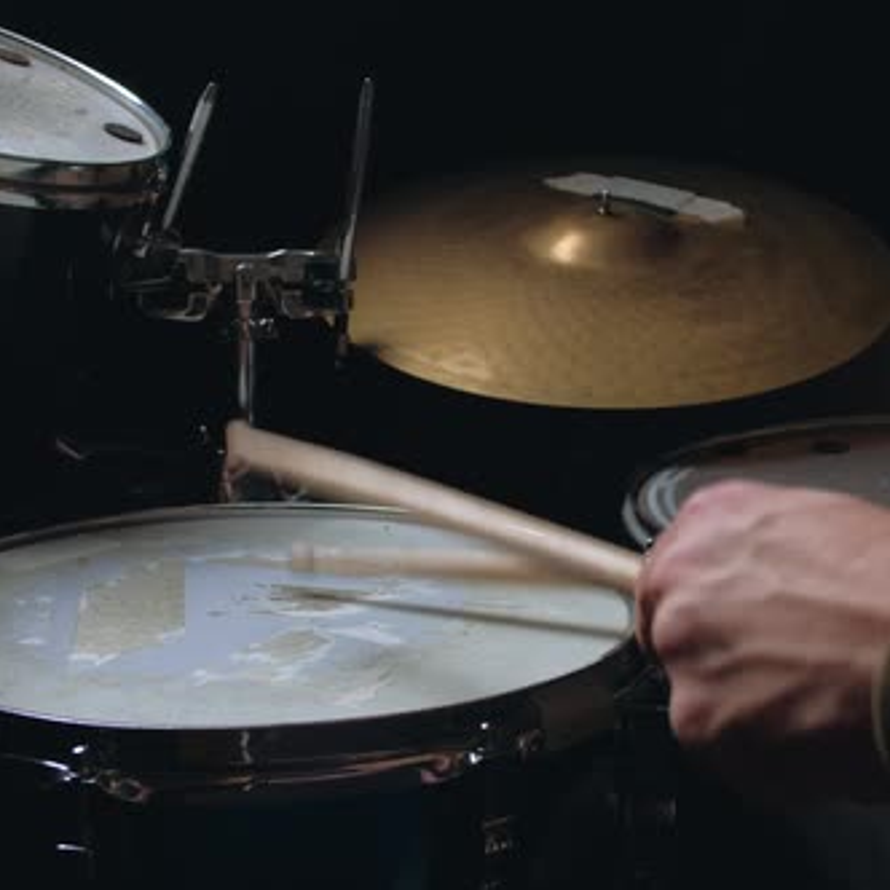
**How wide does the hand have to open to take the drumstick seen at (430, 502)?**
14 mm.

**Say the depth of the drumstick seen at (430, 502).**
1028 mm.

